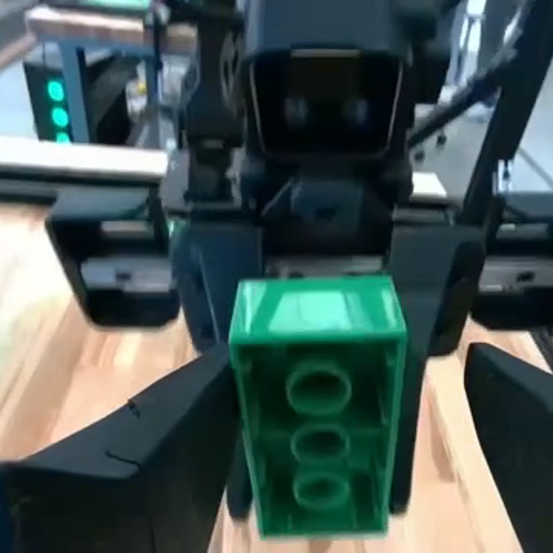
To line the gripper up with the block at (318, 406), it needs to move 0.4 in left.
